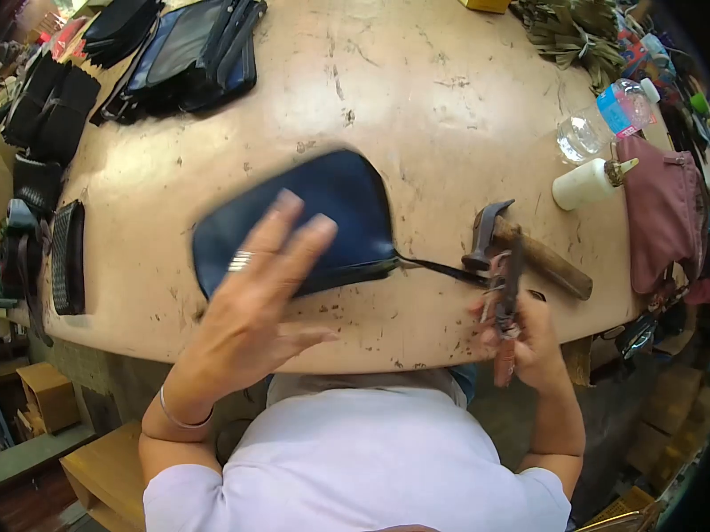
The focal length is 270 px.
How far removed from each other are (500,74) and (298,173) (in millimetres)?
346

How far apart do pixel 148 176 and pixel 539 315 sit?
1.569ft

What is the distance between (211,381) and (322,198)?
0.17 meters

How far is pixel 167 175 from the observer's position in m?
0.29

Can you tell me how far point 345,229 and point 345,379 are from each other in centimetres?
19.6

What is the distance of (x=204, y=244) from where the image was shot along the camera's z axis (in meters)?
0.27

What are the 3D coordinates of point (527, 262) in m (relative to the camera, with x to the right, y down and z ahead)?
(0.200, -0.005, 0.269)

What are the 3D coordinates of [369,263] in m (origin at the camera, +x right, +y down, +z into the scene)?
(0.012, -0.002, 0.214)

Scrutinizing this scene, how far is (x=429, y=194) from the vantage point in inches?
11.32

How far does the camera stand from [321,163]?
219 millimetres

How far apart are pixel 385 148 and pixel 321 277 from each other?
0.551 feet

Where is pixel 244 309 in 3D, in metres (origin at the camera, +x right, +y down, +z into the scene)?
(-0.066, 0.026, 0.153)

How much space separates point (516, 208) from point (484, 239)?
7.9 cm

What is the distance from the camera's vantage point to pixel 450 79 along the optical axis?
0.952 ft

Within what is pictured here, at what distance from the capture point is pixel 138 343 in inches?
10.85

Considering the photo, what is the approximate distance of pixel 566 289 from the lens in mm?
273

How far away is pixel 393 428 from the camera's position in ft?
0.67

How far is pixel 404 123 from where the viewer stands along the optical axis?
0.29 m
